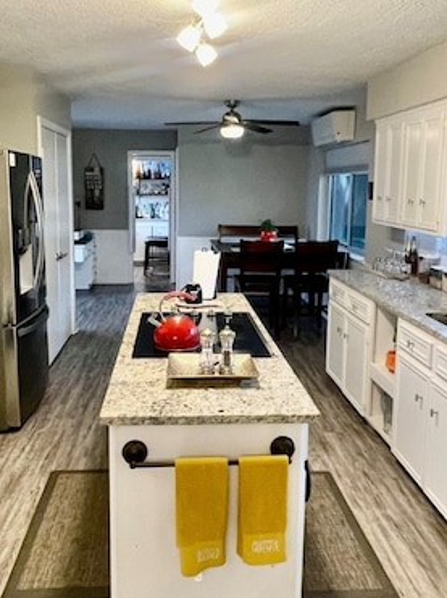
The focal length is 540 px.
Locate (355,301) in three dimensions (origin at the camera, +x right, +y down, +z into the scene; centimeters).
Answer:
(94, 0, 394)

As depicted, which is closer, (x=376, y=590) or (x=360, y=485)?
(x=376, y=590)

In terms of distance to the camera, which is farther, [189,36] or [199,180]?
[199,180]

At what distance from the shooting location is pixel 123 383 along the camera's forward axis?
6.37ft

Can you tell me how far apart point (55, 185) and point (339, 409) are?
3.11 meters

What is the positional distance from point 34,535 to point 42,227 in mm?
2214

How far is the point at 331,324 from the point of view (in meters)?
4.47

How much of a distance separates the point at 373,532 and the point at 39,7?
10.1 feet

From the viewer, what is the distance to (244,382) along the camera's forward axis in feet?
6.43

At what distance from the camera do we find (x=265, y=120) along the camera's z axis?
7.15m

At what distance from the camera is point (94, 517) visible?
8.90 feet

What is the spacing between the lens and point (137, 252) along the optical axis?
35.8 ft

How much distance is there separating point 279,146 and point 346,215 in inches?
71.2

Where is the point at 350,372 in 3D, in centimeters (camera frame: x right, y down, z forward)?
(92, 51, 405)

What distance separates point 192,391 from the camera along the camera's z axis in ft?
6.14

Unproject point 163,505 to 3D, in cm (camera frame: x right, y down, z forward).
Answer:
(-19, 65, 178)

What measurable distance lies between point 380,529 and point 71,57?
3.48 meters

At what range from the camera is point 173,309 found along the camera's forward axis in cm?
285

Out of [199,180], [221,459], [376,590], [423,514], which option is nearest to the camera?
[221,459]

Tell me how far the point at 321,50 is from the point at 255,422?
110 inches

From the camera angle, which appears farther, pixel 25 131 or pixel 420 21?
pixel 25 131

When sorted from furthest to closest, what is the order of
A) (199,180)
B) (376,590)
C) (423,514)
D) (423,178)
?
(199,180) > (423,178) > (423,514) > (376,590)

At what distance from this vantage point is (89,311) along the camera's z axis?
696 cm
